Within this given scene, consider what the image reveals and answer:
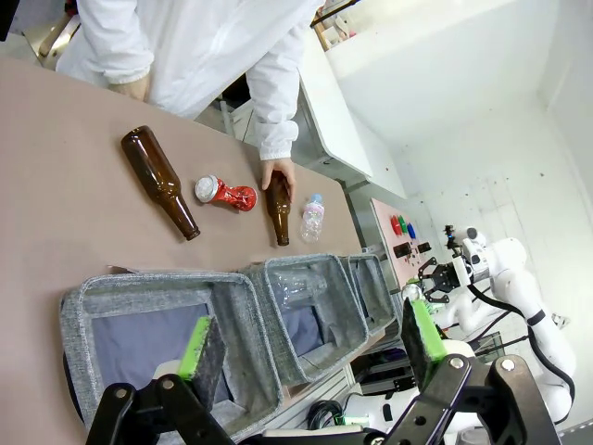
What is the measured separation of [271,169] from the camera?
2.513 feet

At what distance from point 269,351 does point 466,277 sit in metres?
0.569

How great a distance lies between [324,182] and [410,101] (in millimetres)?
1758

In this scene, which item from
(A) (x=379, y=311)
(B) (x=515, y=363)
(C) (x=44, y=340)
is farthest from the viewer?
(A) (x=379, y=311)

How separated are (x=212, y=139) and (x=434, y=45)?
1847 mm

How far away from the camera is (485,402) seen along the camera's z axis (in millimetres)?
87

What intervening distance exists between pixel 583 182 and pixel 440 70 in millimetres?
2026

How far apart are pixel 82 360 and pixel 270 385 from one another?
0.293 meters

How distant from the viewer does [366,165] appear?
1758 millimetres

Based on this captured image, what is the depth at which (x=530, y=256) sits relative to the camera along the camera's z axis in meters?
2.805

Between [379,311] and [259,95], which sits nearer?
[259,95]

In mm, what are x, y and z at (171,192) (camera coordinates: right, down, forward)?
(-192, -54, 492)

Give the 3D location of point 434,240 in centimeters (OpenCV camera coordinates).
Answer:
(145.4, 13.8, 335.3)

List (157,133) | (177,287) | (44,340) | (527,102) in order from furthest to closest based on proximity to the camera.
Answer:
(527,102)
(157,133)
(177,287)
(44,340)

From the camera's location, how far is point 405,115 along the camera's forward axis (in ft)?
8.756

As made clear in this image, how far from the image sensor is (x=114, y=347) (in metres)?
0.359

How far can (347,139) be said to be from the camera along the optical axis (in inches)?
64.57

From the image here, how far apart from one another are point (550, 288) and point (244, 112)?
3.298m

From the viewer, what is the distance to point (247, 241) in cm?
67.7

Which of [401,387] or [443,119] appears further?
[443,119]

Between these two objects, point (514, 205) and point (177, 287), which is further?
point (514, 205)

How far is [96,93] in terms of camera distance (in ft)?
1.495

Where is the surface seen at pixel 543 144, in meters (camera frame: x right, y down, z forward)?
(2.565, -0.866, 2.752)
